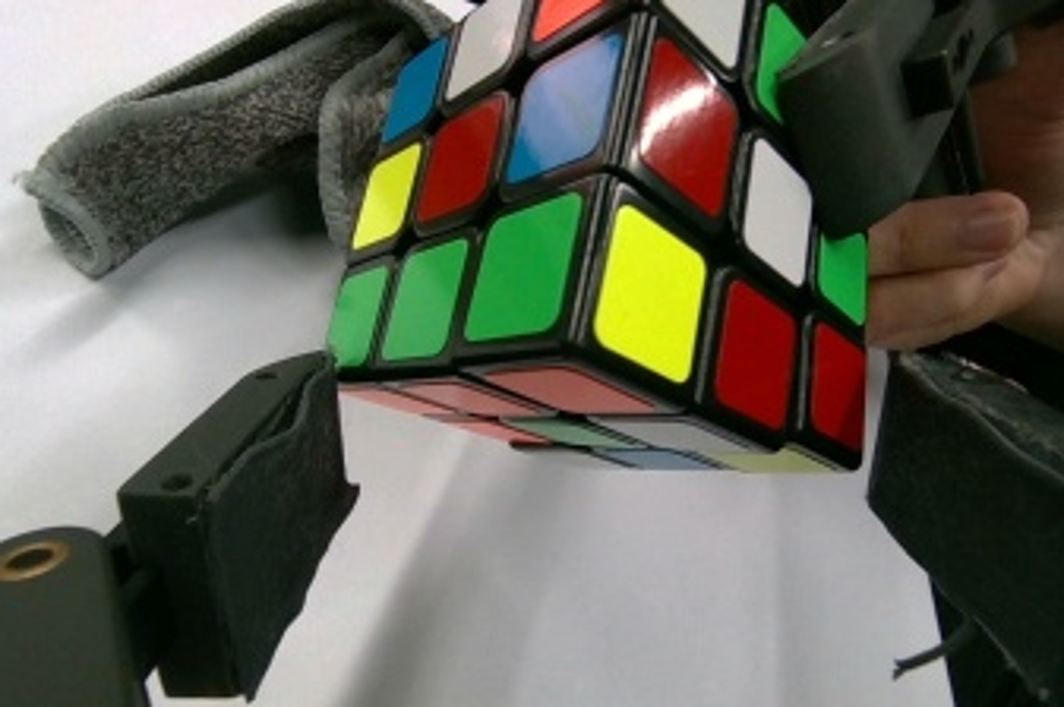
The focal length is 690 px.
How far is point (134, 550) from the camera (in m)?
0.065
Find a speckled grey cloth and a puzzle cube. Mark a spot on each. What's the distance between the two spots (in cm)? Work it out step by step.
Speckled grey cloth: pixel (266, 105), depth ~ 18.3 cm
Puzzle cube: pixel (601, 295), depth ~ 6.8 cm
Difference across the image ~ 10.3 cm
Depth difference = 18.3 - 6.8 = 11.5 cm
Distance = sqrt(difference across the image**2 + depth difference**2) = sqrt(10.3**2 + 11.5**2) = 15.4 cm
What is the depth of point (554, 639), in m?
0.150
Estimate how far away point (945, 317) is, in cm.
17.1
